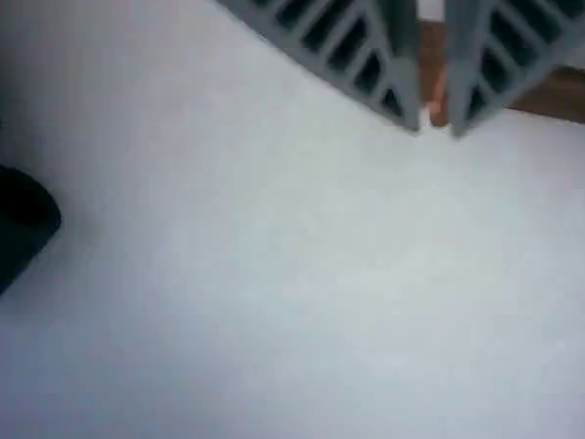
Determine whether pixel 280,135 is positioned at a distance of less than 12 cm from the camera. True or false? false
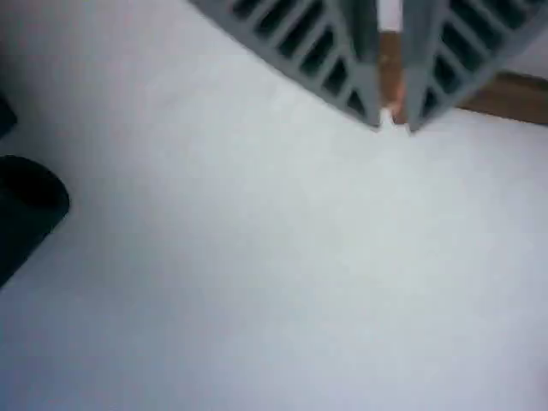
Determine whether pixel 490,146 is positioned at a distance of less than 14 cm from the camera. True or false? false
